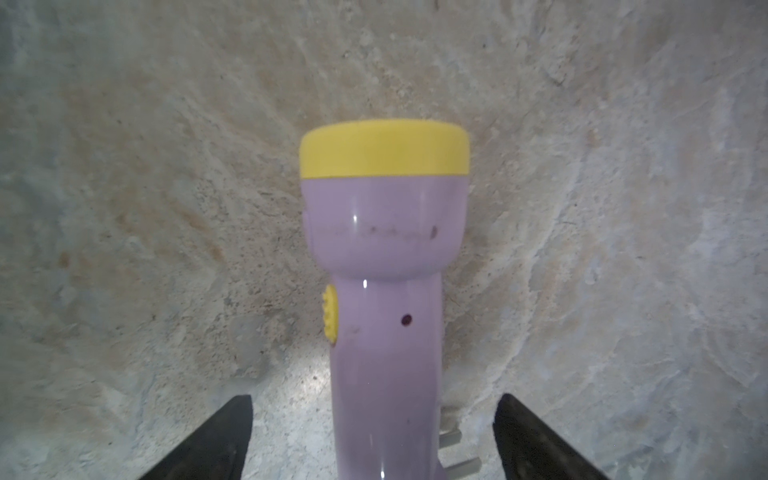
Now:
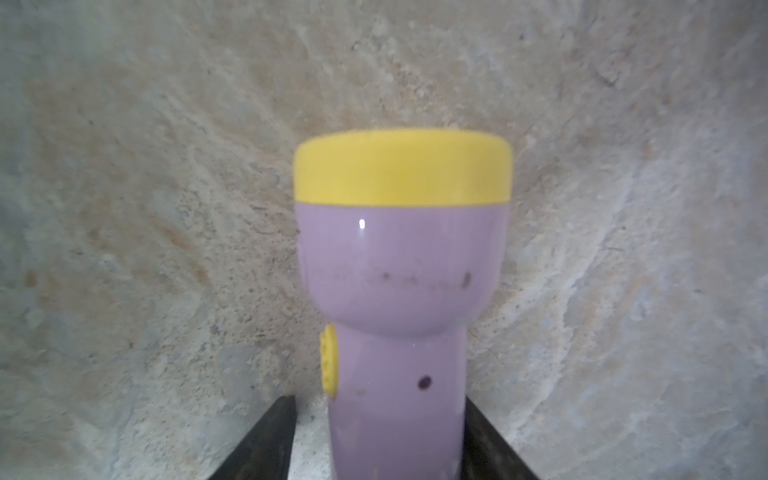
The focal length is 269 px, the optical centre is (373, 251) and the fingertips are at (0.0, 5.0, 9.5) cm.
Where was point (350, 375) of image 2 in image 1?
[348, 319]
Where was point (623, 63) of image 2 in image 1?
[568, 66]
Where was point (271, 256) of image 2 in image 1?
[276, 235]
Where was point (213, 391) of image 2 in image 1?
[227, 356]
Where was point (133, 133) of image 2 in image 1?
[155, 130]
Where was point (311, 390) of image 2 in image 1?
[314, 353]
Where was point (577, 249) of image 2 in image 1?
[537, 224]
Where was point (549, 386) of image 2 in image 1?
[518, 343]
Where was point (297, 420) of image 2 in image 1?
[302, 380]
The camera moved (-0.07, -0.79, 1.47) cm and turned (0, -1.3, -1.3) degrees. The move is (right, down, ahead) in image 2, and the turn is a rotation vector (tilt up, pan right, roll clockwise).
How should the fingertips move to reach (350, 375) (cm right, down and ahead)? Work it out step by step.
In image 1: (348, 319)
Lens distortion: small
Corrected for the turn = (348, 319) rotated by (0, 1.3, 1.3) degrees = (353, 318)
Parallax in y = 318 - 375 = -57 px
Pixels from centre = 318 - 251 = 67 px
Depth = (focal length · move down - pixels from centre · move ahead) / parallax = (269 · (-0.79) - 67 · 1.47) / (-57) = (-212.51 - 98.49) / (-57) = -311 / (-57) = 5.5 cm
Right of the camera = (x - centre x) · depth / focal length = (350 - 373) · 5.5 / 269 = -0.5 cm
Down from the camera = (y - centre y) · depth / focal length = (375 - 251) · 5.5 / 269 = 2.5 cm
From the fingertips = (right, down, depth) - fingertips = (-0.5, 2.5, 5.5) - (0.0, 5.0, 9.5) = (-0.5, -2.5, -4.0) cm
If I closed now, would that point be between the fingertips? no
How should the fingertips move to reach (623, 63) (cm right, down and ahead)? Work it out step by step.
In image 1: (568, 66)
Lens distortion: small
Corrected for the turn = (568, 66) rotated by (0, 1.3, 1.3) degrees = (582, 67)
Parallax in x = 582 - 623 = -41 px
Pixels from centre = 582 - 373 = 209 px
Depth = (focal length · move right - pixels from centre · move ahead) / parallax = (269 · (-0.07) - 209 · 1.47) / (-41) = (-18.83 - 307.23) / (-41) = -326.06 / (-41) = 8.0 cm
Right of the camera ≈ 7.4 cm
Down from the camera ≈ -5.3 cm
From the fingertips = (right, down, depth) - fingertips = (7.4, -5.3, 8.0) - (0.0, 5.0, 9.5) = (7.4, -10.3, -1.5) cm
If I closed now, would that point be between the fingertips? no
